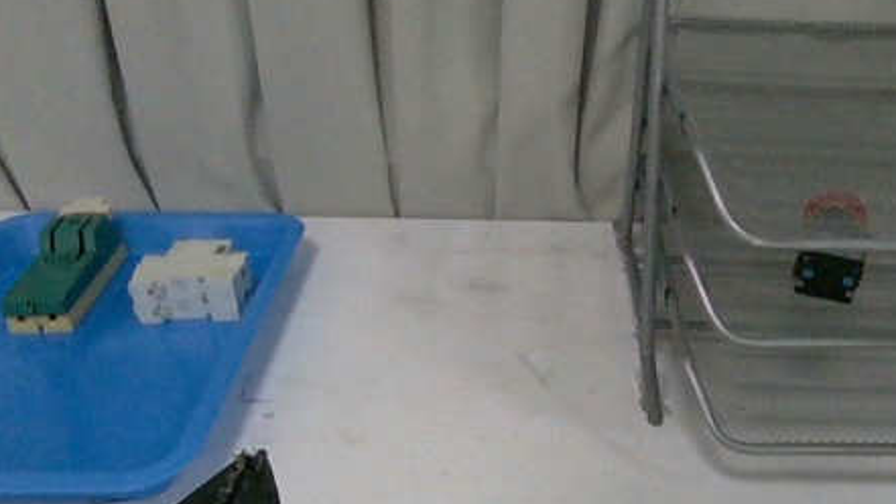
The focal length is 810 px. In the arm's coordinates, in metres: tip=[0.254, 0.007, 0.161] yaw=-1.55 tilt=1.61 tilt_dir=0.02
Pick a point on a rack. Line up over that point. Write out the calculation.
Rack: at (651, 181)
Spot straight below the gripper: below the image
Offset right in the image ≈ 0.078 m
Offset up in the image ≈ 0.397 m
Image right, in the arm's axes = (cos(yaw), sin(yaw)) = (cos(-1.55), sin(-1.55)) = (0.021, -1.000)
Image up, in the arm's axes = (-sin(yaw), cos(yaw)) = (1.000, 0.021)
Move = offset right × image right + offset up × image up = 0.078 × (0.021, -1.000) + 0.397 × (1.000, 0.021) = (0.399, -0.070) m
Target = tip + move = (0.254, 0.007) + (0.399, -0.070) = (0.653, -0.063) m
Length of the move = √(0.399² + (-0.070)²) = 0.405 m
Lined up before moving (within 0.02 m)? 0.405 ≥ 0.02, so no
